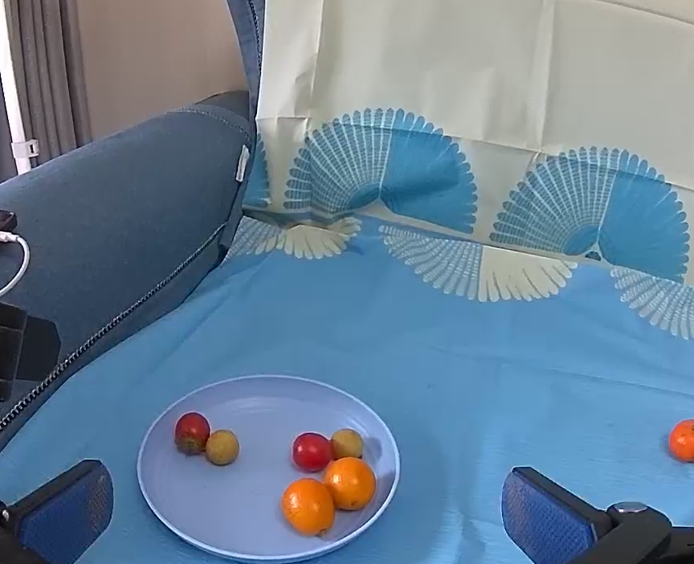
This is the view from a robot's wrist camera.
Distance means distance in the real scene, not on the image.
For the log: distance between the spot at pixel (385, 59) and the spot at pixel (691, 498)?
About 23.6 inches.
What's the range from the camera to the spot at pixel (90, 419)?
17.5 inches from the camera.
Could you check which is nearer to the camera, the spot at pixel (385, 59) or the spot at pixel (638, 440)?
the spot at pixel (638, 440)
